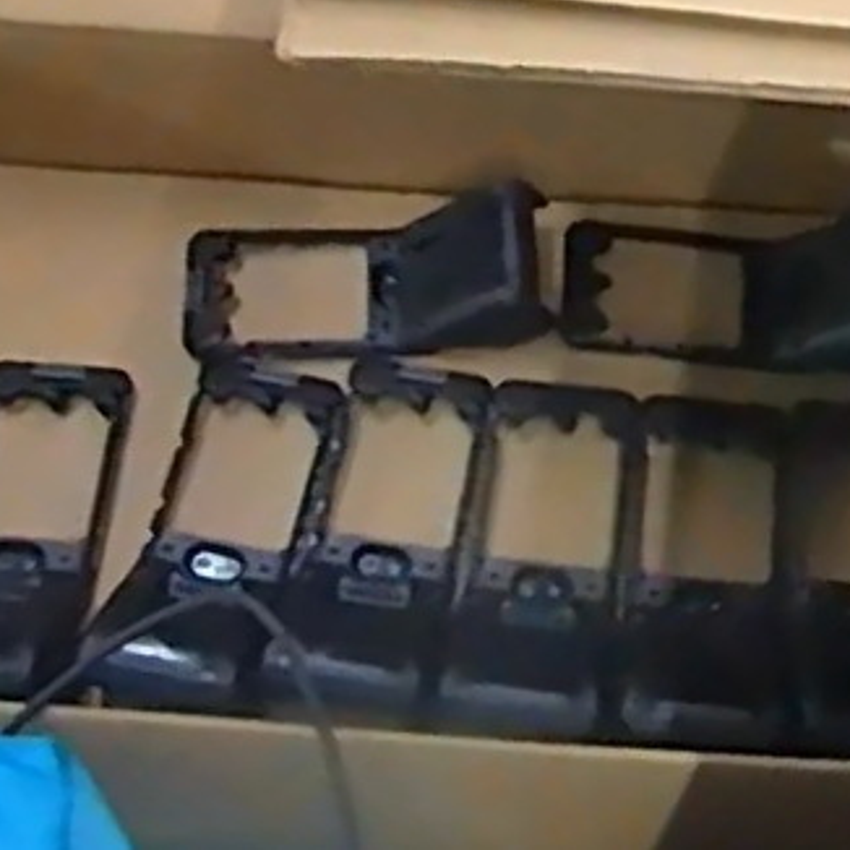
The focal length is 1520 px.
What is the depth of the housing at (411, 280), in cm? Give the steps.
Edge pixels: (186, 292), (538, 261)
Actual size ≈ 17.7 cm
Size in the image = sqrt((538 - 186)^2 + (292 - 261)^2) = 353 px
Depth = focal length * actual size / size in the image = 1520 * 17.7 / 353 = 76.2 cm
